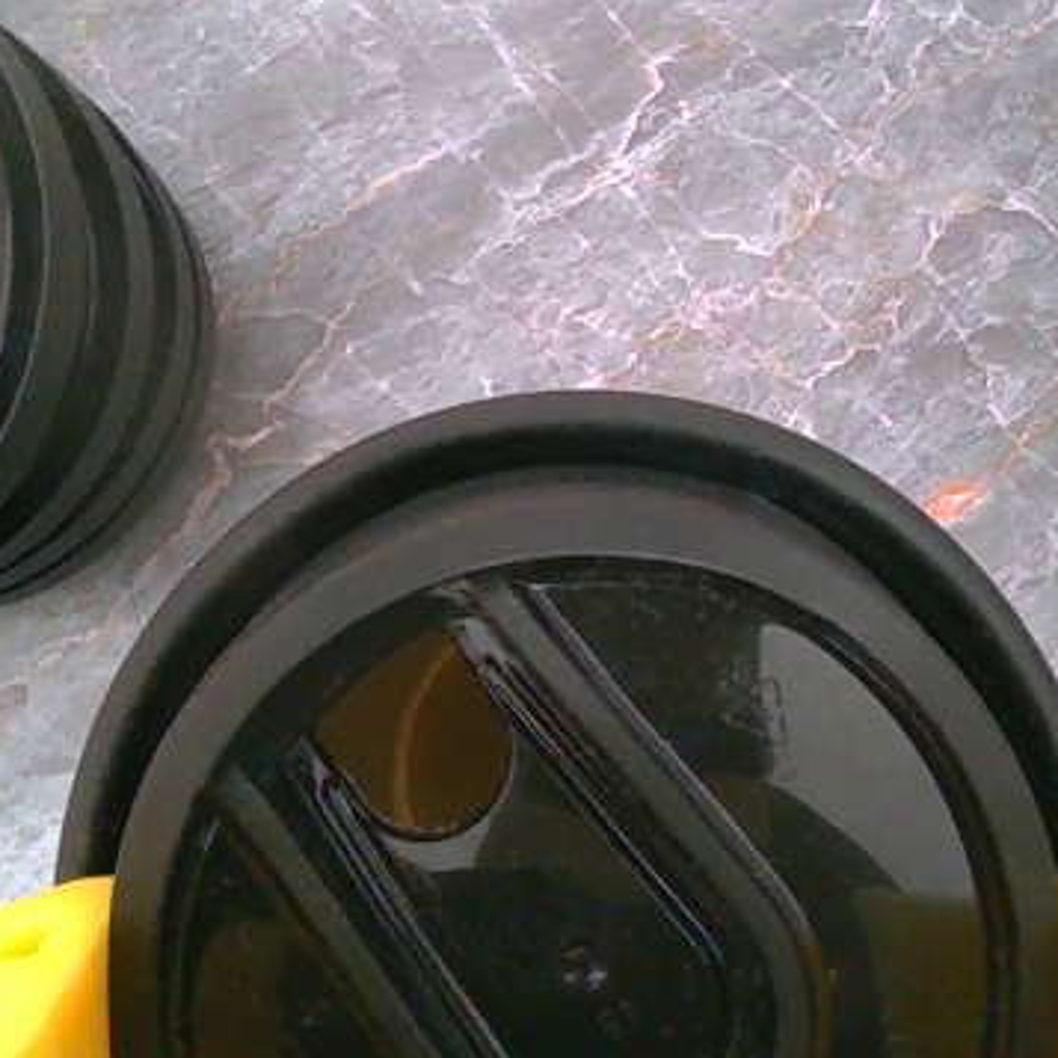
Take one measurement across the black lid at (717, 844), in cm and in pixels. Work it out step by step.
Real size: about 6.7 cm
Edges: (122, 846), (1049, 843)
Apparent size = sqrt((1049 - 122)^2 + (846 - 843)^2) = 927 px
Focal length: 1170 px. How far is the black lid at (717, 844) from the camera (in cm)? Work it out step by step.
Distance from the camera = focal length * real size / apparent size = 1170 * 6.7 / 927 = 8.5 cm
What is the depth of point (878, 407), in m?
0.210
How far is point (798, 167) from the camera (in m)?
0.214
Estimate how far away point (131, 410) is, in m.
0.168
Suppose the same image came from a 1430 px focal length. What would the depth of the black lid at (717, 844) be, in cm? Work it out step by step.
Distance from the camera = focal length * real size / apparent size = 1430 * 6.7 / 927 = 10.3 cm
